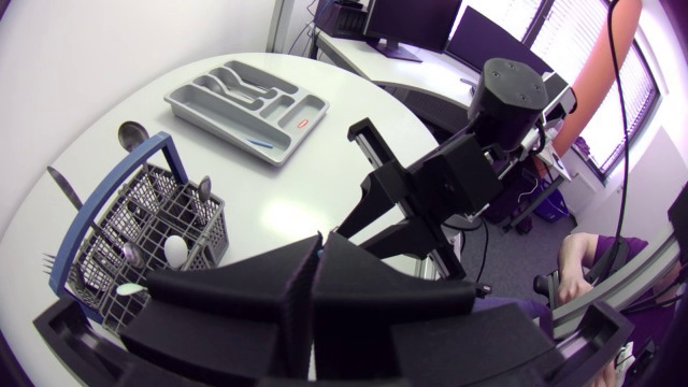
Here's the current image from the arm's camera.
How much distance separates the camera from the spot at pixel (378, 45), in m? About 1.308 meters.
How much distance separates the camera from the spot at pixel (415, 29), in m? About 1.164 meters.
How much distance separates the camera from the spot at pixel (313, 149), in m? About 0.564 meters.
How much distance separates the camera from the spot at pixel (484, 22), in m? About 1.150 meters.
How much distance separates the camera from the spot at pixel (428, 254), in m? About 0.175 meters.
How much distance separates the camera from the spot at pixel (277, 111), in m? About 0.605 meters.
